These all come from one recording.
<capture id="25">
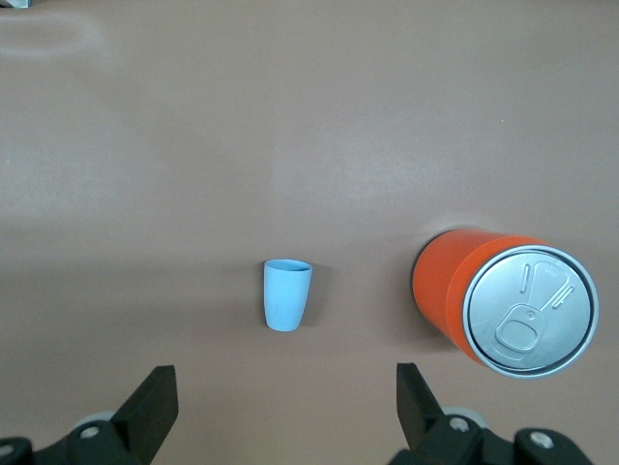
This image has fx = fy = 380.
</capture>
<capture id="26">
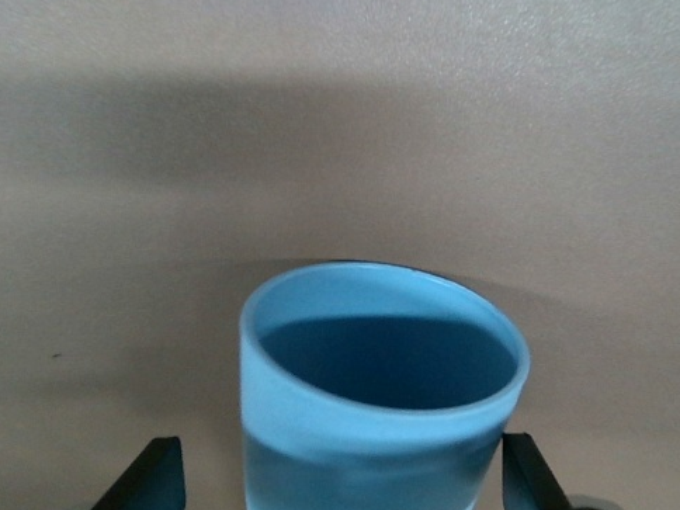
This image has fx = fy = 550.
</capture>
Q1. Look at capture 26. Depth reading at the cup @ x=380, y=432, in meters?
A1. About 0.125 meters.

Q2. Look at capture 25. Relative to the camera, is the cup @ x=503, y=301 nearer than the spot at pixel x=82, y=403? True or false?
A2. True.

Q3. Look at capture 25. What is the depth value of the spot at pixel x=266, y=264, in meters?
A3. About 0.617 meters.

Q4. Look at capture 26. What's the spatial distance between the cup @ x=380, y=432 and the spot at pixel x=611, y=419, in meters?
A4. About 0.108 meters.

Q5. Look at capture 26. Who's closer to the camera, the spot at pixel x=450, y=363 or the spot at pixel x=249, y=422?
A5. The spot at pixel x=249, y=422.

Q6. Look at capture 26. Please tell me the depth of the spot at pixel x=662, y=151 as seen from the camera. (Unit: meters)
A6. About 0.155 meters.

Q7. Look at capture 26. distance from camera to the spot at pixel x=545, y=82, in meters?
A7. About 0.152 meters.

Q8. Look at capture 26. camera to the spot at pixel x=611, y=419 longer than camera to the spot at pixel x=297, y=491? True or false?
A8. True.

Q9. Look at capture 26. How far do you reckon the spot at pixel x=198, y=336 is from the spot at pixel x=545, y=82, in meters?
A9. About 0.138 meters.

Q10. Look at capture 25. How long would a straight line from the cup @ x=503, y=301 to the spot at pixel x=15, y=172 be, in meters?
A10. About 0.791 meters.

